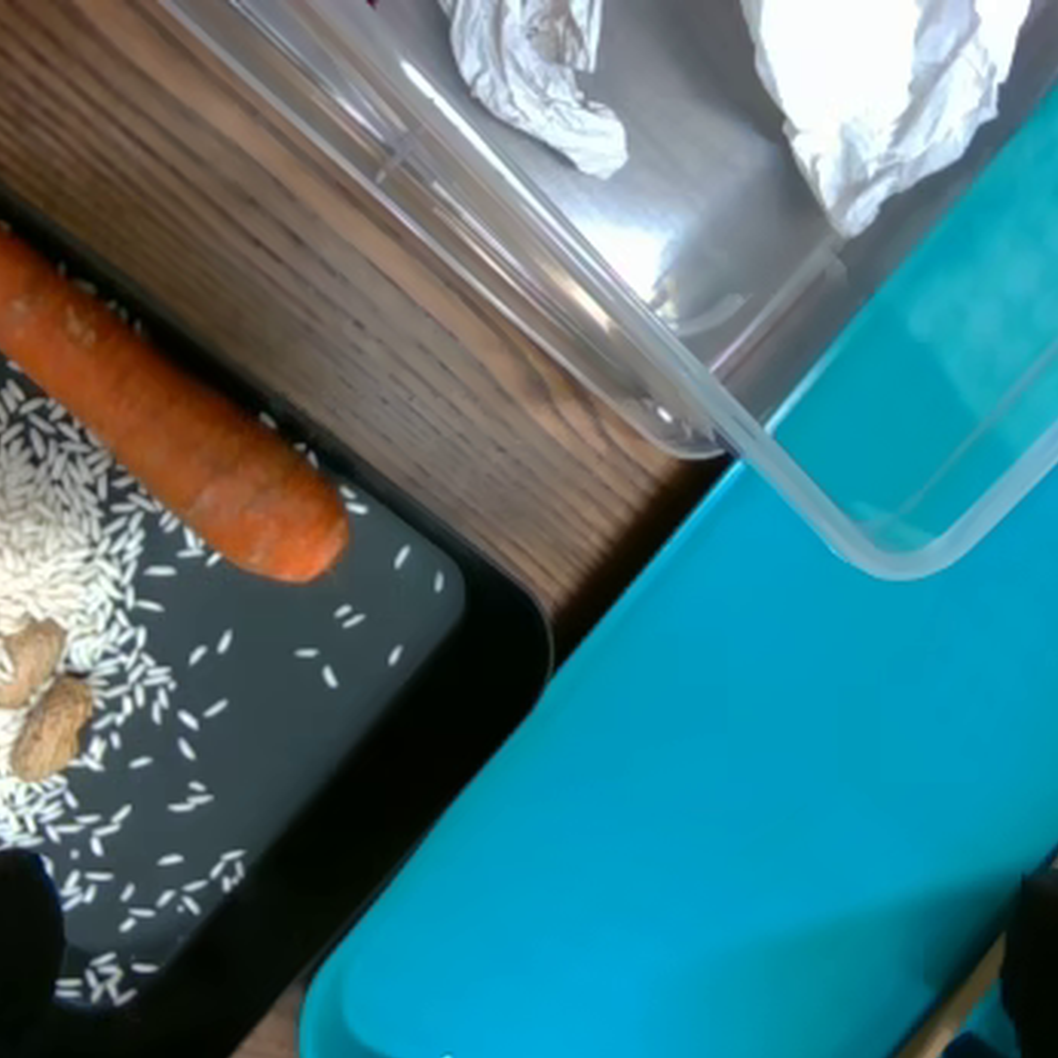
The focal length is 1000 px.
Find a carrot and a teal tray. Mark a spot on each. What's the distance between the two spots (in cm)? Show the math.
Carrot: at (209, 460), depth ≈ 21.2 cm
Teal tray: at (677, 921), depth ≈ 34.1 cm
Offset across the image ≈ 18.8 cm
Depth offset = 34.1 − 21.2 = 12.9 cm
Total distance = √(offset across the image² + depth offset²) = √(18.8² + 12.9²) = 22.8 cm
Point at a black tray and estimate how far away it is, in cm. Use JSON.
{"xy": [154, 1044], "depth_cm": 27.1}
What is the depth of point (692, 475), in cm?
28.6
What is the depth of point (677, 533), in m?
0.27
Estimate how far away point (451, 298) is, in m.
0.24
